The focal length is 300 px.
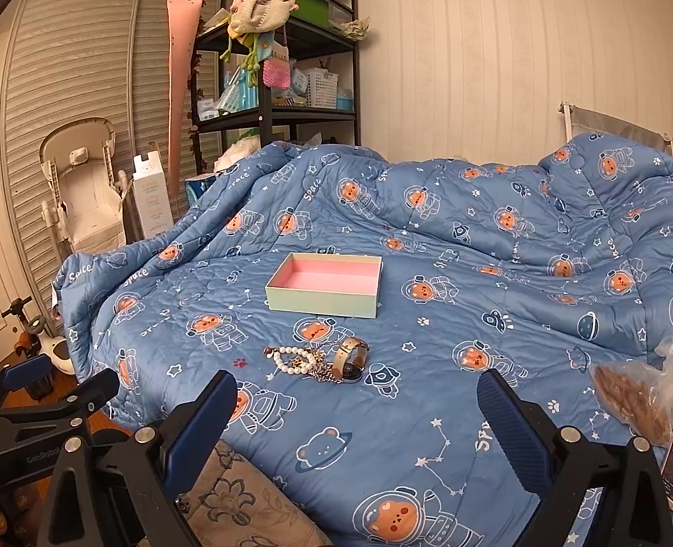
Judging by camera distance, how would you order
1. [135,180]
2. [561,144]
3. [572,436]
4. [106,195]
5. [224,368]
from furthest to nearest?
1. [106,195]
2. [561,144]
3. [135,180]
4. [224,368]
5. [572,436]

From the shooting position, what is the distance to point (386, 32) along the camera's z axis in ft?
4.12

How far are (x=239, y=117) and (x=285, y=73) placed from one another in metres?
0.25

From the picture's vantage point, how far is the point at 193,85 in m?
1.09

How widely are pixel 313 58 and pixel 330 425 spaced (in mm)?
1902

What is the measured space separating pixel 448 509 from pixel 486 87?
5.401ft

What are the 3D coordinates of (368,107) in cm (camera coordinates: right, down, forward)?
(17.5, -97.0, 154.1)

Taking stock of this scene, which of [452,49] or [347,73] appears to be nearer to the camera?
[452,49]

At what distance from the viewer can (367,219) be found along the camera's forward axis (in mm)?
813

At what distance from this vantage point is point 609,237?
449 millimetres

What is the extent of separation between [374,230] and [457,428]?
0.60m

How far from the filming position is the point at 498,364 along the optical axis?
383 mm

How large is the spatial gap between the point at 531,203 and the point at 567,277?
0.840 ft

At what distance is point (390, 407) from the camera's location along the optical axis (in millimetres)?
330

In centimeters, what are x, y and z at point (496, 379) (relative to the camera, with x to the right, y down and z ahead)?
(5.9, 3.9, 9.4)

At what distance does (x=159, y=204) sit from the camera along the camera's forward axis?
34.10 inches

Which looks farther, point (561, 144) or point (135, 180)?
point (561, 144)

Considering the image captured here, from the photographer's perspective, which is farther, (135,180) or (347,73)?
(347,73)

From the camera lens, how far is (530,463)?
6.1cm

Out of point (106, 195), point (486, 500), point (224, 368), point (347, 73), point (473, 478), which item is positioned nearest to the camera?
point (486, 500)

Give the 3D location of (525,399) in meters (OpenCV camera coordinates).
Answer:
(0.245, 0.164, 0.306)

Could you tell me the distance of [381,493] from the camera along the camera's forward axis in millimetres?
231

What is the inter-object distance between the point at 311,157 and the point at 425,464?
78.7cm
